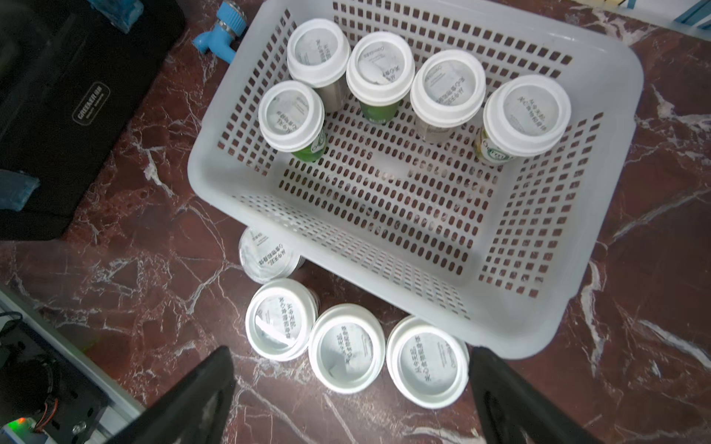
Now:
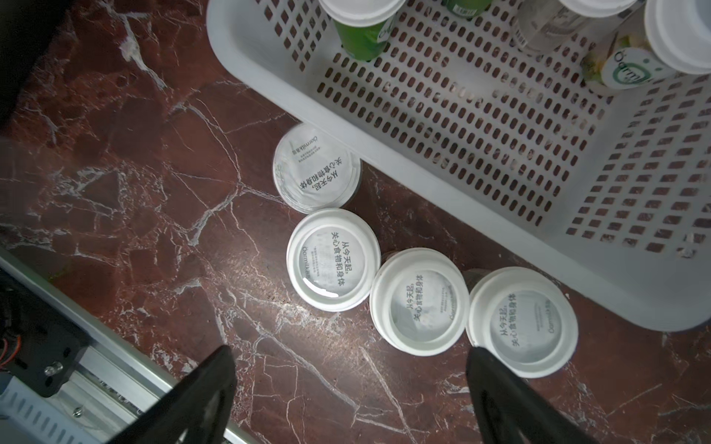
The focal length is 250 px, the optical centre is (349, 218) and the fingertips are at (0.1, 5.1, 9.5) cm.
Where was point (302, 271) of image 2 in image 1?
[257, 329]
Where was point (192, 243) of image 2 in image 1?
[189, 312]
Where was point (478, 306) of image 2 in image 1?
[391, 348]
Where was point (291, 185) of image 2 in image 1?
[252, 263]
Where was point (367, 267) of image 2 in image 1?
[304, 323]
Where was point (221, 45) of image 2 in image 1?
[195, 182]
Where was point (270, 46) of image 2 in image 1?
[235, 169]
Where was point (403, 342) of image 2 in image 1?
[330, 383]
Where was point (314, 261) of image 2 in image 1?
[267, 321]
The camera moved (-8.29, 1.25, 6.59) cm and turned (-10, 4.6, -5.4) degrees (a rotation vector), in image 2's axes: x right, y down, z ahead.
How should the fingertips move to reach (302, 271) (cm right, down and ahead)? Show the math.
Match in image 1: (257, 329)
Lens distortion: small
With the camera's turn undone = (257, 329) rotated by (10, -4.6, 5.4) degrees = (232, 273)
Disparity in x = 232 - 302 = -70 px
Pixels from centre = 232 - 349 = -117 px
Depth = (focal length * move right - pixels from centre * move ahead) / disparity = (250 * (-8.29) - (-117) * 6.59) / (-70) = (-2072.5 - (-771.03)) / (-70) = -1301.47 / (-70) = 18.6 cm
Right of the camera ~ -3.5 cm
Down from the camera ~ 3.7 cm
From the fingertips = (right, down, depth) - fingertips = (-3.5, 3.7, 18.6) - (0.1, 5.1, 9.5) = (-3.6, -1.4, 9.1) cm
Would closing now pinch that exact spot? no
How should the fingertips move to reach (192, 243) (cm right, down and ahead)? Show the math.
Match in image 1: (189, 312)
Lens distortion: small
With the camera's turn undone = (189, 312) rotated by (10, -4.6, 5.4) degrees = (161, 252)
Disparity in x = 161 - 192 = -31 px
Pixels from centre = 161 - 349 = -188 px
Depth = (focal length * move right - pixels from centre * move ahead) / disparity = (250 * (-8.29) - (-188) * 6.59) / (-31) = (-2072.5 - (-1238.92)) / (-31) = -833.58 / (-31) = 26.9 cm
Right of the camera = (x - centre x) * depth / focal length = (192 - 349) * 26.9 / 250 = -16.9 cm
Down from the camera = (y - centre y) * depth / focal length = (243 - 218) * 26.9 / 250 = 2.7 cm
From the fingertips = (right, down, depth) - fingertips = (-16.9, 2.7, 26.9) - (0.1, 5.1, 9.5) = (-17.0, -2.4, 17.4) cm
Would closing now pinch that exact spot? no
